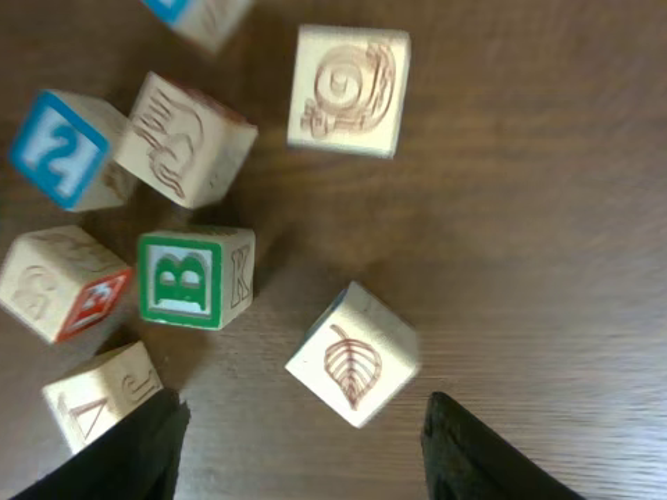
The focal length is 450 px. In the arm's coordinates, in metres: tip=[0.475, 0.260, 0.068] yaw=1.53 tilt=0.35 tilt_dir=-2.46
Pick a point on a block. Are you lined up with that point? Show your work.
Block: pixel (355, 363)
Where the gripper would land: (334, 340)
Error right in the picture ≈ 0.006 m
Error up in the picture ≈ -0.007 m
Picture right, in the arm's axes = (cos(yaw), sin(yaw)) = (cos(1.53), sin(1.53)) = (0.041, 0.999)
Picture up, in the arm's axes = (-sin(yaw), cos(yaw)) = (-0.999, 0.041)
Move = error right · picture right + error up · picture up = 0.006 · (0.041, 0.999) + (-0.007) · (-0.999, 0.041) = (0.007, 0.006) m
Goal = tip + move = (0.475, 0.260) + (0.007, 0.006) = (0.482, 0.266) m
Length of the move = √(0.007² + 0.006²) = 0.009 m
Lined up (within 0.02 m)? 0.009 < 0.02, so yes
